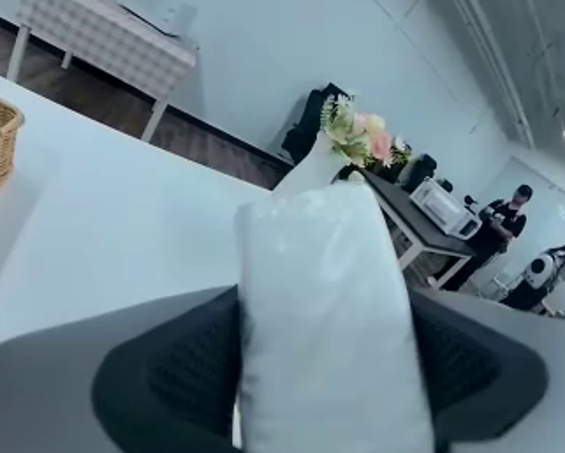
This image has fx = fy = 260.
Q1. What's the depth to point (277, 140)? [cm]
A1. 281.7 cm.

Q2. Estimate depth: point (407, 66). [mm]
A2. Somewhere near 2472 mm.

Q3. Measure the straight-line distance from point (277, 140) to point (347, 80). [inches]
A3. Approximately 40.3 in.

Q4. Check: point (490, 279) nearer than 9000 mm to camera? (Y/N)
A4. Y

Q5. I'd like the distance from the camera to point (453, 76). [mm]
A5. 2672 mm, roughly.

